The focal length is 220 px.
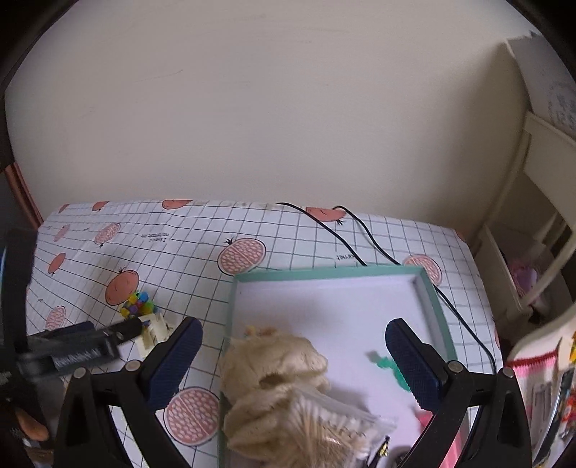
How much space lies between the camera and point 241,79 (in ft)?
0.826

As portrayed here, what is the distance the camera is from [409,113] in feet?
0.827

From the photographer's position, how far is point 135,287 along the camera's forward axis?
258 millimetres

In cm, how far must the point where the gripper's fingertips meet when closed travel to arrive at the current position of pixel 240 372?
6.8

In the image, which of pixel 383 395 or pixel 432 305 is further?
pixel 432 305

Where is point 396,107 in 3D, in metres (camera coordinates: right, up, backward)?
(0.157, 0.221, -0.251)

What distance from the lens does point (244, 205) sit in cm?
37.0

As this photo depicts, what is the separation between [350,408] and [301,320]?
112 mm

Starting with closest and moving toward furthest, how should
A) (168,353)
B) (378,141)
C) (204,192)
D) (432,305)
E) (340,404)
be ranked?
(168,353), (340,404), (432,305), (378,141), (204,192)

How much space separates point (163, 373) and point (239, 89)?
0.362 meters

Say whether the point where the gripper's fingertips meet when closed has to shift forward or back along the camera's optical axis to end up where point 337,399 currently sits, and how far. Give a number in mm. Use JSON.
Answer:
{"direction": "forward", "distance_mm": 43}

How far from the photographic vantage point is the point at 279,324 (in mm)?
227

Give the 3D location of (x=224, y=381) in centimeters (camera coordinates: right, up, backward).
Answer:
(-5.2, -9.9, -14.8)

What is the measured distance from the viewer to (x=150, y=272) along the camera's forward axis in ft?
0.910

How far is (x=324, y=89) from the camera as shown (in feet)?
0.836

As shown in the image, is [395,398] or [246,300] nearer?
[395,398]

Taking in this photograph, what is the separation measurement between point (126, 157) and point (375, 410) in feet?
2.029

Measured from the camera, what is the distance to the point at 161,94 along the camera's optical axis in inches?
10.45

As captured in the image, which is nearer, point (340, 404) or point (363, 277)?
point (340, 404)

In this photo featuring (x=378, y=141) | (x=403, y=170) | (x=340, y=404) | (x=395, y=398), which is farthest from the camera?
(x=403, y=170)

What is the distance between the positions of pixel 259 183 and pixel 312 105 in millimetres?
172

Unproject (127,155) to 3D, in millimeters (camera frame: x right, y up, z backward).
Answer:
(-368, 223, -359)

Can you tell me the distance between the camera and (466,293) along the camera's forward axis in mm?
244

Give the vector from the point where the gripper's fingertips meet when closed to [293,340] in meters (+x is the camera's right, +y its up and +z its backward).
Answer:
(0.001, -0.034, -0.043)

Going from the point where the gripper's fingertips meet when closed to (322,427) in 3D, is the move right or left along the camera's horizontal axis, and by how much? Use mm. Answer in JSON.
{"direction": "right", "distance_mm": 19}

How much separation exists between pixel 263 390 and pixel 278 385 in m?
0.012
